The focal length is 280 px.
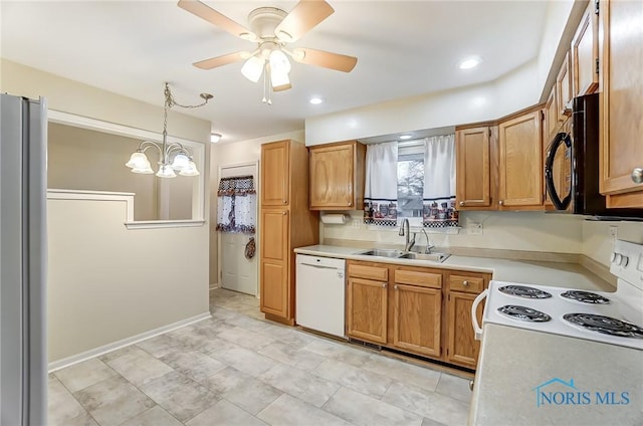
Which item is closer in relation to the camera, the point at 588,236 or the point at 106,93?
the point at 588,236

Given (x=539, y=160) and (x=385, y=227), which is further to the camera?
(x=385, y=227)

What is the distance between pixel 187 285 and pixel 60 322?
1.14m

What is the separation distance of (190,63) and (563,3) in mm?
2371

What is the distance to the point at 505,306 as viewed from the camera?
1253mm

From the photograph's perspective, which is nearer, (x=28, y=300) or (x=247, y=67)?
(x=28, y=300)

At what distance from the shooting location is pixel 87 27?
1766 mm

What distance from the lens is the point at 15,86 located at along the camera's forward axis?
2.18m

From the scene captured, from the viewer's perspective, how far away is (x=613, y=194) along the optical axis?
80cm

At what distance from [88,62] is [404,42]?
2.40 metres

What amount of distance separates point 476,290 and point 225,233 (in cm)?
395

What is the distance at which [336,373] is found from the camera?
2.31m

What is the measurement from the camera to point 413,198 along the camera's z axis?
316cm

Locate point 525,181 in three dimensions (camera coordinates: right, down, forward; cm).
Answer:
(159, -25, 216)

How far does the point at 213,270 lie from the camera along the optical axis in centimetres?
488

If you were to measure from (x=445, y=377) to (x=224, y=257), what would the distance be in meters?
3.83

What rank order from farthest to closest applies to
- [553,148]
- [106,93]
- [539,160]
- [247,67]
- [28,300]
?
[106,93], [539,160], [247,67], [553,148], [28,300]

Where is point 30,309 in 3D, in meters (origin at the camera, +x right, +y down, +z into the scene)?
(-0.81, 0.27, 0.78)

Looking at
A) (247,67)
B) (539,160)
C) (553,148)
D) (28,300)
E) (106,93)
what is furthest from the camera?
(106,93)

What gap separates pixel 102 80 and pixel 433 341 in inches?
146

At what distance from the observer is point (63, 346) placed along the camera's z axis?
94.8 inches

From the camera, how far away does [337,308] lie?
292cm

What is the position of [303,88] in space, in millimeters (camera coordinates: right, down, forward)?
(-166, -1175, 2641)
